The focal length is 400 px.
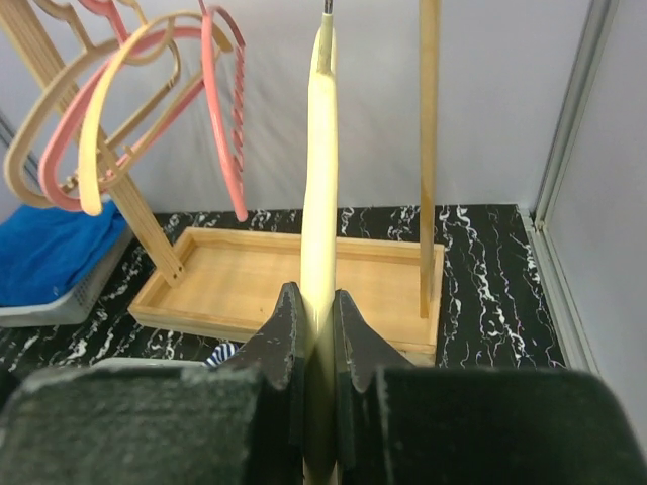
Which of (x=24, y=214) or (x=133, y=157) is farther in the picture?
(x=24, y=214)

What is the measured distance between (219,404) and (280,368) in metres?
0.040

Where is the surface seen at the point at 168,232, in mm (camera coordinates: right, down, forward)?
(-398, -35, 987)

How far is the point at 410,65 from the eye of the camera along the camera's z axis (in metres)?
0.697

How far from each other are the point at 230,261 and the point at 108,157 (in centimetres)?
38.2

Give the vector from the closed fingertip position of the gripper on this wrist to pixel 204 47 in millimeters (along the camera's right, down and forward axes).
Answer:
(-123, -221, 249)

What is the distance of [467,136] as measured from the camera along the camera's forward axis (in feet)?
2.559

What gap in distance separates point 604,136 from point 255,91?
1.995 feet

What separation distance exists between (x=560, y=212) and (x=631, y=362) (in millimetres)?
343

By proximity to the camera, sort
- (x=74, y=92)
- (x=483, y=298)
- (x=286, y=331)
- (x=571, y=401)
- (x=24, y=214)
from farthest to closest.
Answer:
(x=24, y=214) → (x=483, y=298) → (x=74, y=92) → (x=286, y=331) → (x=571, y=401)

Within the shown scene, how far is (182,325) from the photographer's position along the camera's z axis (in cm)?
73.5

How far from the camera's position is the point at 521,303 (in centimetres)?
68.9

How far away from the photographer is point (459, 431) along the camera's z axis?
0.031 metres

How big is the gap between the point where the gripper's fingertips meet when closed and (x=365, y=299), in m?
0.598

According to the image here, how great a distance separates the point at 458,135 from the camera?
78.1 centimetres

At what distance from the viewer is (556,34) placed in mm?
632

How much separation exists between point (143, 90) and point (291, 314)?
0.849 m

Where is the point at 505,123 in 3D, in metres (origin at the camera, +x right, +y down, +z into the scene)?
(0.341, -0.235, 0.750)

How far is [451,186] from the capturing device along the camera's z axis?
0.869 metres

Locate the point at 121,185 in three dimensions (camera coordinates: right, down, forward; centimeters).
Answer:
(-35.2, -10.5, 67.2)

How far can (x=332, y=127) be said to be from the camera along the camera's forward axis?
154 mm

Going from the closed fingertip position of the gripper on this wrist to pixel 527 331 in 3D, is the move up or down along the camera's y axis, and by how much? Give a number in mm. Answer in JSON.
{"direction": "down", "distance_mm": 121}

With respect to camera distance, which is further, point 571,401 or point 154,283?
point 154,283

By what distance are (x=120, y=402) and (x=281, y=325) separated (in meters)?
0.074

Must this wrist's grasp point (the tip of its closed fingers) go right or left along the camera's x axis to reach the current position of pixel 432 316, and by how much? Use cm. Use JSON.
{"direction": "right", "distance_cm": 17.0}

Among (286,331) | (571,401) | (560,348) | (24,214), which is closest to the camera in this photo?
(571,401)

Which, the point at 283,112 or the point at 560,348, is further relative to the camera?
the point at 283,112
